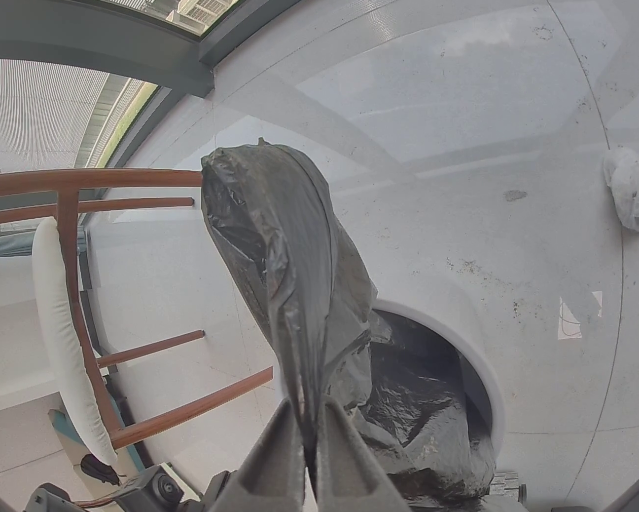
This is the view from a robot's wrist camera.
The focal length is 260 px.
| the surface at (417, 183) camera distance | 38.4 cm |
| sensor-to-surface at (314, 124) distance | 47.2 cm |
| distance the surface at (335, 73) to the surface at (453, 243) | 37.9 cm |
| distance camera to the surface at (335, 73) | 43.4 cm |
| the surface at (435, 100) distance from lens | 35.0 cm |
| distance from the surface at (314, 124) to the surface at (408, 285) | 34.7 cm |
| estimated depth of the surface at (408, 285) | 41.0 cm |
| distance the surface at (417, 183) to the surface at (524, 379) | 35.6 cm |
